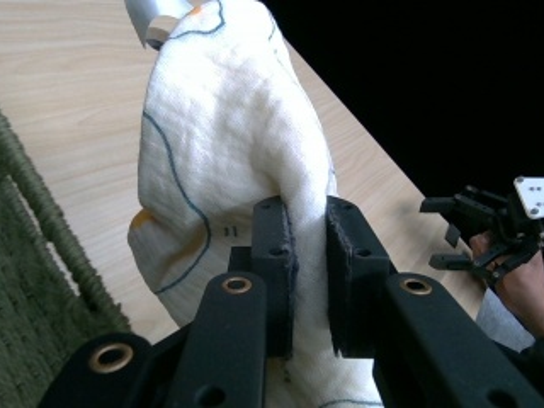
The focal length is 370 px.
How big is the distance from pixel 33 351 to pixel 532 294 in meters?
0.51

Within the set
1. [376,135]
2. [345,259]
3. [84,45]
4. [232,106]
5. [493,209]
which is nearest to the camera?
[345,259]

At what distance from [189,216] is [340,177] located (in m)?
0.39

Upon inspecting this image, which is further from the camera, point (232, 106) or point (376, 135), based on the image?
point (376, 135)

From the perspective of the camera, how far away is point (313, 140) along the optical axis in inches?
3.95

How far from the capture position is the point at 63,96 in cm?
33.3

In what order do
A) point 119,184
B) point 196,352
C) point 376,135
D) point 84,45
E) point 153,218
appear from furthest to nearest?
point 376,135 → point 84,45 → point 119,184 → point 153,218 → point 196,352

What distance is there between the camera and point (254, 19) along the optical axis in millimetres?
137

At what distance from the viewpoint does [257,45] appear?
0.393ft

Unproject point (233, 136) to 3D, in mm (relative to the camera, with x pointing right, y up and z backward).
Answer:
(-12, 21, -114)

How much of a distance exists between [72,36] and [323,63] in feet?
1.50

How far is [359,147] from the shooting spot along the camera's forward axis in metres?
0.56

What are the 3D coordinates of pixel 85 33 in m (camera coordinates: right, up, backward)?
(-0.199, 0.183, -0.391)

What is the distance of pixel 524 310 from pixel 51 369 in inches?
19.93

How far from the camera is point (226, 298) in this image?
6.7 cm

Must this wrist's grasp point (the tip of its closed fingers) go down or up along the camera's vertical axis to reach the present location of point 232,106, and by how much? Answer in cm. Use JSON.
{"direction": "up", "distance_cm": 3.8}

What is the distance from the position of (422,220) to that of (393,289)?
0.51 meters

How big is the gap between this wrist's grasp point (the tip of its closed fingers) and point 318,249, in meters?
0.02

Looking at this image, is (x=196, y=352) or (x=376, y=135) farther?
(x=376, y=135)

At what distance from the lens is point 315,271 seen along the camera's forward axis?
9.3 cm

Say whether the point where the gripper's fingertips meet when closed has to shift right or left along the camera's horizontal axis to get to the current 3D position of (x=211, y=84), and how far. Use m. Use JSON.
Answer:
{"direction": "left", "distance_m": 0.028}

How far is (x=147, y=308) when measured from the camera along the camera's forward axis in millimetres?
271

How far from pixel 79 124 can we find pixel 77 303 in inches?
8.12

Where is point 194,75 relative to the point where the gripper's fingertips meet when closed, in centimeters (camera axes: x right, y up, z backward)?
(-3.4, 4.8, -0.3)

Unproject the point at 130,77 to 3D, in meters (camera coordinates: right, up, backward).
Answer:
(-0.150, 0.134, -0.388)

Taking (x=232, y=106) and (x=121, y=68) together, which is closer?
(x=232, y=106)

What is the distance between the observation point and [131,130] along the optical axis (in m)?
0.35
